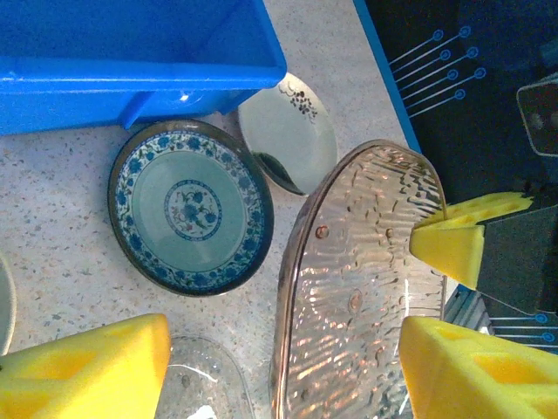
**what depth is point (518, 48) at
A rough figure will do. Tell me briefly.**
About 52 cm from the camera.

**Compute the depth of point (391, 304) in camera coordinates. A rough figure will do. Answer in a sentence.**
I'd estimate 19 cm.

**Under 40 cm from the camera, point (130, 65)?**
Yep

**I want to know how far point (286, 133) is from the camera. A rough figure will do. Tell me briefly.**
40 cm, roughly.

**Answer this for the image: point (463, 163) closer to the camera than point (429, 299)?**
Nope

